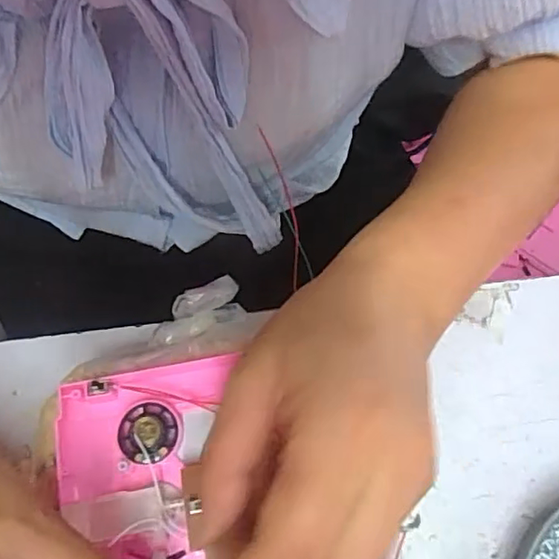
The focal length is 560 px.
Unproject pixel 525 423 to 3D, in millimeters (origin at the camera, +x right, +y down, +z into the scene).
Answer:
(137, 80, 312)

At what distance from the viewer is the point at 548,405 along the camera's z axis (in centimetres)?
31.8

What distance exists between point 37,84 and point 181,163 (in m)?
0.08

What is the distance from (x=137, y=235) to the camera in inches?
14.71

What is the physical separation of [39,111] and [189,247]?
148 mm

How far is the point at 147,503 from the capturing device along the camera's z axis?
0.25 metres

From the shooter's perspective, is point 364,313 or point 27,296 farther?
point 27,296

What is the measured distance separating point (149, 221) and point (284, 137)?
116mm

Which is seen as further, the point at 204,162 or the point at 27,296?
the point at 27,296

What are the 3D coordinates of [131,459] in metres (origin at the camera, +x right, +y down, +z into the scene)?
(-0.069, 0.084, 0.262)

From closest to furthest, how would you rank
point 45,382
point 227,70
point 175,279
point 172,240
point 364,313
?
1. point 364,313
2. point 227,70
3. point 45,382
4. point 172,240
5. point 175,279

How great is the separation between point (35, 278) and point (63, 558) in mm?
318

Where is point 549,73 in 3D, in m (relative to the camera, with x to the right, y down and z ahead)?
(0.138, -0.105, 0.286)

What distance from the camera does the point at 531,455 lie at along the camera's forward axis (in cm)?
30.5

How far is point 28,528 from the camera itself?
0.19 metres

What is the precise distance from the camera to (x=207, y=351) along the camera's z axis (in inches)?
11.17

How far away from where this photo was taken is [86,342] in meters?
0.32

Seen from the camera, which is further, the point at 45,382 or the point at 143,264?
the point at 143,264

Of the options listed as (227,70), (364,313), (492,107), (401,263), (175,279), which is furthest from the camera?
(175,279)

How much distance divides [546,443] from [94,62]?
0.29 meters

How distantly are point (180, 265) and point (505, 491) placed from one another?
28.3 centimetres

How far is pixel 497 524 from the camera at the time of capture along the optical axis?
29.0 centimetres

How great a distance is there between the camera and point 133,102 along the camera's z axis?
0.831 ft
